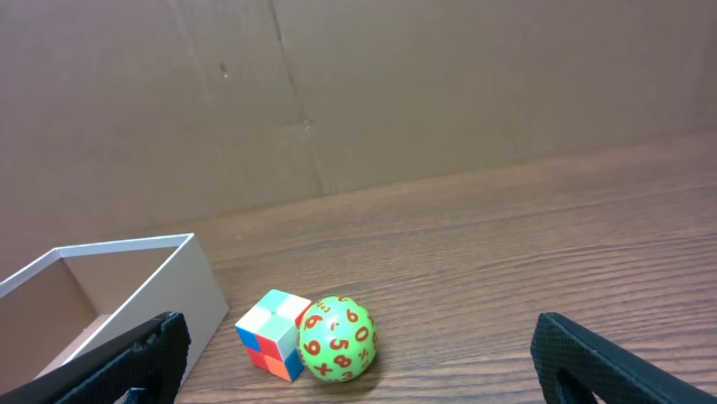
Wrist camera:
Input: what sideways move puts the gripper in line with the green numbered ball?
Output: left: 1.4 centimeters
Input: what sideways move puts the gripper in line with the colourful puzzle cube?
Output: left: 7.5 centimeters
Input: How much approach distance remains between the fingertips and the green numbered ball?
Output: 13.5 centimeters
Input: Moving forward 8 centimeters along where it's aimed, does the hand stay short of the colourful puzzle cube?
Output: yes
